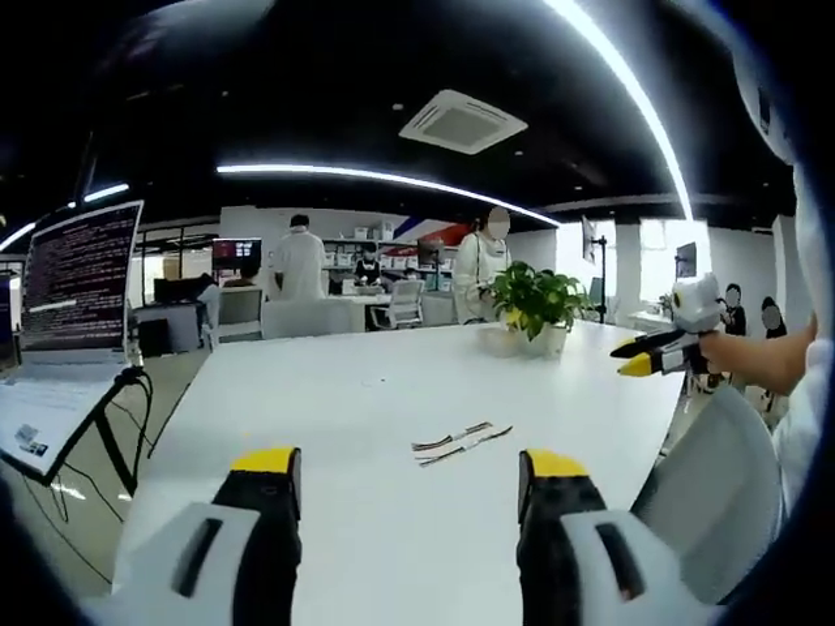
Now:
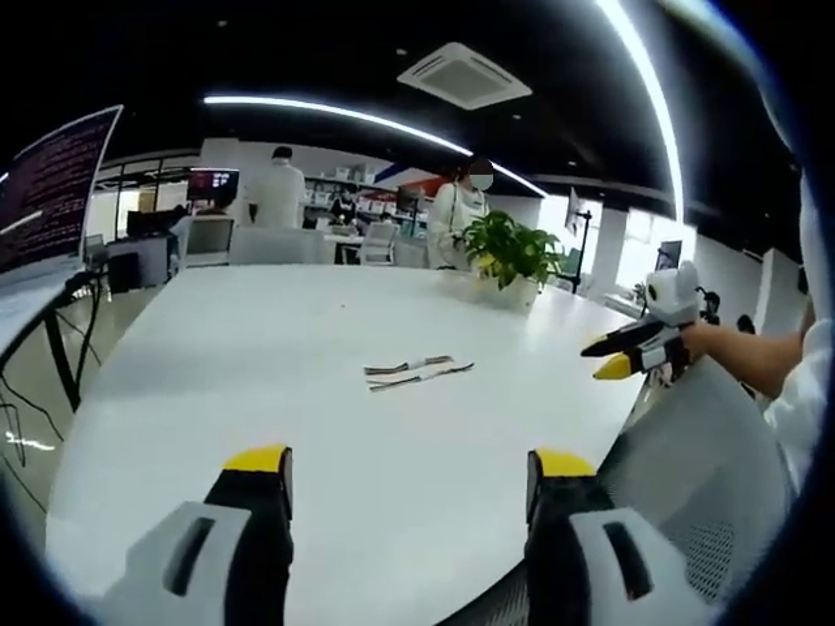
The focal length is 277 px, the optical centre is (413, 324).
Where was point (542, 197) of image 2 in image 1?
[555, 227]
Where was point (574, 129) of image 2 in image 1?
[574, 154]
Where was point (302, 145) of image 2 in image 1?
[317, 208]
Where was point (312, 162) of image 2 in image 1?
[330, 224]
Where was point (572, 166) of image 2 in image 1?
[578, 190]
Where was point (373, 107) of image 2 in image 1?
[381, 164]
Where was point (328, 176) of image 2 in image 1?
[347, 237]
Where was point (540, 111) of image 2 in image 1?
[539, 143]
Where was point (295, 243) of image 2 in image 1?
[324, 314]
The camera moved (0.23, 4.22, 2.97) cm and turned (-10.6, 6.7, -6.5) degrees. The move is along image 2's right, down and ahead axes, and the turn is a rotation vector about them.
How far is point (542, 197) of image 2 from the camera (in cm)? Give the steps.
Match in image 1: (555, 227)
Lens distortion: too large to triangulate
Estimated depth ≈ 529.2 cm
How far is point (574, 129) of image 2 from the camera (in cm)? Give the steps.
Match in image 1: (574, 154)
Lens distortion: too large to triangulate
Estimated depth ≈ 248.3 cm
